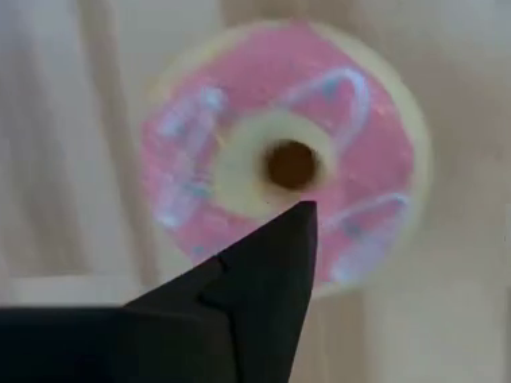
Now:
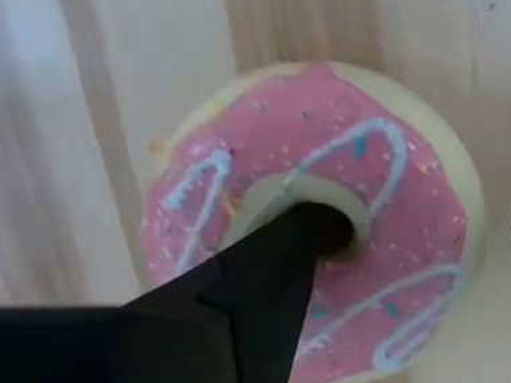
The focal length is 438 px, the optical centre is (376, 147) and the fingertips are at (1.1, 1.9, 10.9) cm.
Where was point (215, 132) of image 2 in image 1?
[208, 73]
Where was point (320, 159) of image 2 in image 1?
[295, 100]
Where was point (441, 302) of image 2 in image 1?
[391, 223]
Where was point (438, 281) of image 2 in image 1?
[391, 206]
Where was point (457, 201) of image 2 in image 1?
[408, 140]
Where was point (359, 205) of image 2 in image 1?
[326, 139]
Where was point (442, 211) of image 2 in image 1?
[395, 148]
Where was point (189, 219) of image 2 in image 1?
[181, 144]
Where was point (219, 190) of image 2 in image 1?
[209, 121]
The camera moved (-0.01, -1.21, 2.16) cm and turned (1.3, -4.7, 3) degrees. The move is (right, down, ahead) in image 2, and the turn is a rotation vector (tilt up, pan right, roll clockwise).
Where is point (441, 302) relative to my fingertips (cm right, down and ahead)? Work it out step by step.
Match in image 1: (391, 223)
Lens distortion: small
Without the rotation = (391, 223) rotated by (-1.3, 4.7, -3) degrees = (432, 232)
Parallax in y = 232 - 302 = -70 px
Pixels from centre = 232 - 147 = 85 px
Depth = (focal length * move down - pixels from centre * move ahead) / parallax = (438 * (-1.21) - 85 * 2.16) / (-70) = (-529.98 - 183.6) / (-70) = -713.58 / (-70) = 10.2 cm
Right of the camera = (x - centre x) * depth / focal length = (441 - 376) * 10.2 / 438 = 1.5 cm
Down from the camera = (y - centre y) * depth / focal length = (302 - 147) * 10.2 / 438 = 3.6 cm
Offset = (right, down, depth) - fingertips = (1.5, 3.6, 10.2) - (1.1, 1.9, 10.9) = (0.4, 1.7, -0.7) cm
Would closing now pinch that exact spot? maybe
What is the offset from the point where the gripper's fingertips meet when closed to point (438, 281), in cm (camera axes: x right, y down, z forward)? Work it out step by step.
Match in image 1: (391, 206)
Lens distortion: small
Without the rotation = (391, 206) rotated by (-1.3, 4.7, -3) degrees = (431, 215)
Parallax in y = 215 - 281 = -66 px
Pixels from centre = 215 - 147 = 68 px
Depth = (focal length * move down - pixels from centre * move ahead) / parallax = (438 * (-1.21) - 68 * 2.16) / (-66) = (-529.98 - 146.88) / (-66) = -676.86 / (-66) = 10.3 cm
Right of the camera = (x - centre x) * depth / focal length = (438 - 376) * 10.3 / 438 = 1.5 cm
Down from the camera = (y - centre y) * depth / focal length = (281 - 147) * 10.3 / 438 = 3.2 cm
Offset = (right, down, depth) - fingertips = (1.5, 3.2, 10.3) - (1.1, 1.9, 10.9) = (0.4, 1.3, -0.6) cm
Would closing now pinch that exact spot? maybe
